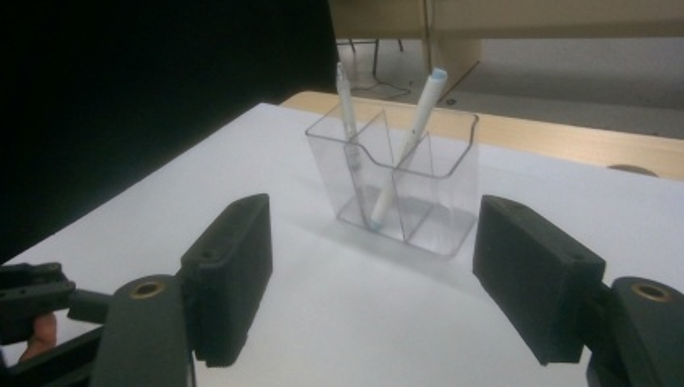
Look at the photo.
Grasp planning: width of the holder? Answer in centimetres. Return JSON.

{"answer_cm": 13.4}

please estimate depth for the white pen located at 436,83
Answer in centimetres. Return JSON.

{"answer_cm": 25.8}

